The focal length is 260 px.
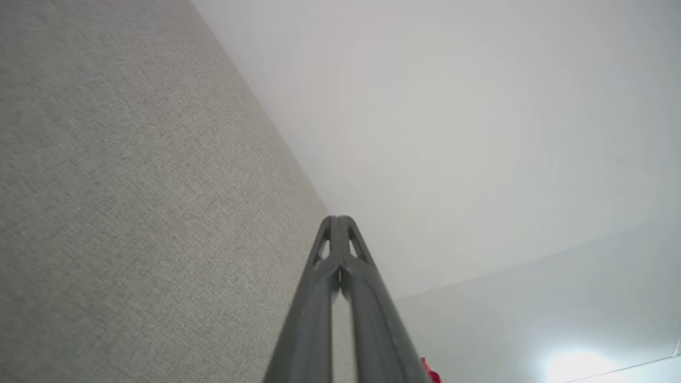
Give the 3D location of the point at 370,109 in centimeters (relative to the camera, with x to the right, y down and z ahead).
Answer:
(6.2, -16.2, 57.5)

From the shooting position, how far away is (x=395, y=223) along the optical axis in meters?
0.728

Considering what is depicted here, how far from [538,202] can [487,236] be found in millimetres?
151

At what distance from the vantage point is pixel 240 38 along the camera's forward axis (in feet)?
1.709

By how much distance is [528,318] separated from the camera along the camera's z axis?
2.745 feet

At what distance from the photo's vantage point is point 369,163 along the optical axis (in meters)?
0.643

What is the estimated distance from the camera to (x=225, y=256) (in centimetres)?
21.9

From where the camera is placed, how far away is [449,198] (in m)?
0.672

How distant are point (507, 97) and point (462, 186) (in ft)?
0.725

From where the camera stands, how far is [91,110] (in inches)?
6.64

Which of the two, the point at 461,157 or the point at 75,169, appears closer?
the point at 75,169

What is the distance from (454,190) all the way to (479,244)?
0.200 meters

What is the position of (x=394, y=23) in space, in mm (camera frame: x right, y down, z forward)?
(98, -300, 487)

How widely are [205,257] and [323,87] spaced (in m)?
0.449

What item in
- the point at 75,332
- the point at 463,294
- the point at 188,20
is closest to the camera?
the point at 75,332

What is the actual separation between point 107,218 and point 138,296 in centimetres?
5.0

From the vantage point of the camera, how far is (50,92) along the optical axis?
0.150 meters

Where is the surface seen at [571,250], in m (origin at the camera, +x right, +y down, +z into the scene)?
(0.627, 0.182, 0.702)

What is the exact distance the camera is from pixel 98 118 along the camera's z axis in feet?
0.559

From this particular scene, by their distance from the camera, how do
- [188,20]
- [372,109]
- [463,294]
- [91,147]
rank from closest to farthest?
[91,147] < [188,20] < [372,109] < [463,294]

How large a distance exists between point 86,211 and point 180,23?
0.892 ft
